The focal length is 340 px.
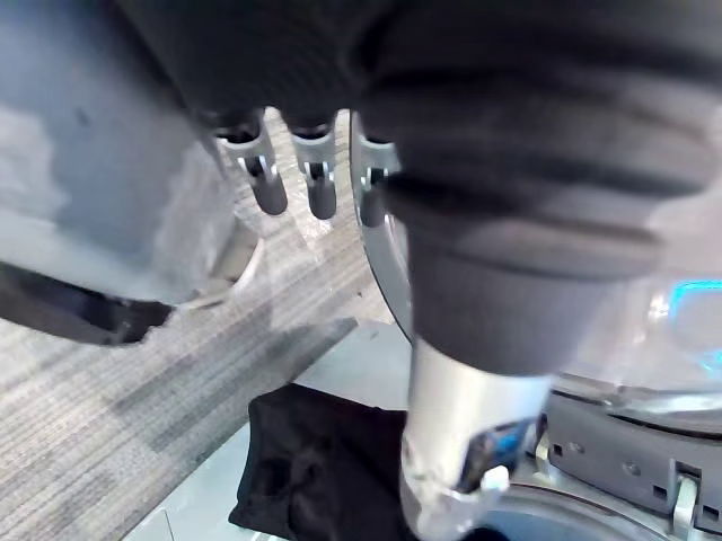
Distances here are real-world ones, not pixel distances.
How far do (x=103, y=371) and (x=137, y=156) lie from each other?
0.44 m

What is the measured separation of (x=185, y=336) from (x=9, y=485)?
22.4cm

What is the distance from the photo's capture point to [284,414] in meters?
0.37

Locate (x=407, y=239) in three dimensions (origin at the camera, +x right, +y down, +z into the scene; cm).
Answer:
(0.8, -0.8, 6.7)

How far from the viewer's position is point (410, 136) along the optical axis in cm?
5.4

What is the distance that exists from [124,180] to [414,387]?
0.08 meters

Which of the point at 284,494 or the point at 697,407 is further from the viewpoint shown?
the point at 284,494

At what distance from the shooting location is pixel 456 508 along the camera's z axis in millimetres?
87

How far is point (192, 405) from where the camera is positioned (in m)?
0.45

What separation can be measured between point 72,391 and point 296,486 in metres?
0.28

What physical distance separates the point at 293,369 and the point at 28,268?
0.47m

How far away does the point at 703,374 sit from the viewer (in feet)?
0.59

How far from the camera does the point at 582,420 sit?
0.24 m

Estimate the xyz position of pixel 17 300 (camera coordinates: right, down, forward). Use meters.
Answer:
(-0.105, 0.006, 0.101)

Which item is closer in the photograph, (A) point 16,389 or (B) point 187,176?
(B) point 187,176

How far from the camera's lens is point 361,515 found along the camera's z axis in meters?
0.29

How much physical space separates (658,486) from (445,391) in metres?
0.25

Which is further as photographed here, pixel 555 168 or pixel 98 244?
pixel 98 244

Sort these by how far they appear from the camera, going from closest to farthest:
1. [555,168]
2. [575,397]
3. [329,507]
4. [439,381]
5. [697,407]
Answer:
[555,168] → [439,381] → [697,407] → [575,397] → [329,507]

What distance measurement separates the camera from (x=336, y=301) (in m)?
0.57

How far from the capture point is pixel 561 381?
0.24 meters

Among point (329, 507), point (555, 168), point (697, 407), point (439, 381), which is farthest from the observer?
point (329, 507)

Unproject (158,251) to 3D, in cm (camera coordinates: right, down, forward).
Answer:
(-5.6, -0.8, 9.1)
